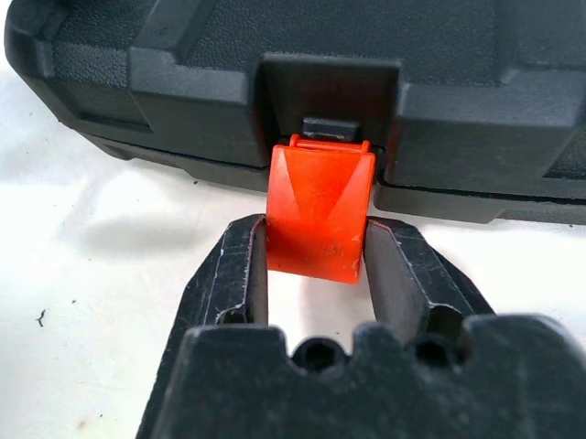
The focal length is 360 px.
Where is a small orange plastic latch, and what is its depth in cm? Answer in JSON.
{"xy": [320, 180], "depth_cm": 10.2}
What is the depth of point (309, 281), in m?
0.12
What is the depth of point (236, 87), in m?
0.09
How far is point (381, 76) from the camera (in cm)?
8.9
